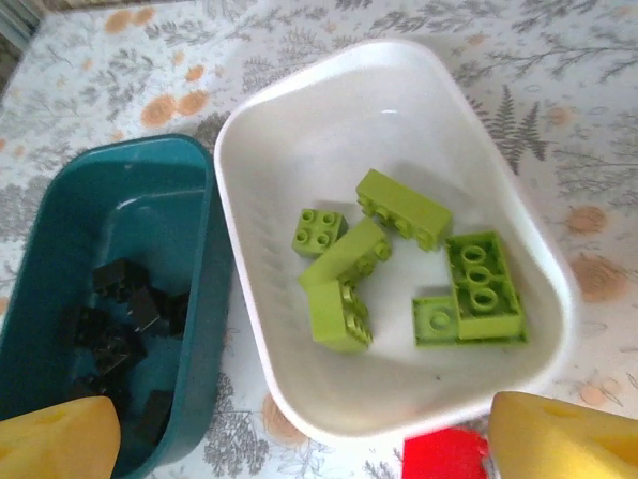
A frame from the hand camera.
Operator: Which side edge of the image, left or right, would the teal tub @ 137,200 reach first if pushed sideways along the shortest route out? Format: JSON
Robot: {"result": "left"}
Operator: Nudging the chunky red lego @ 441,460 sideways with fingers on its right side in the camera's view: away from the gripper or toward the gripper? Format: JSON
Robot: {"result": "toward the gripper"}
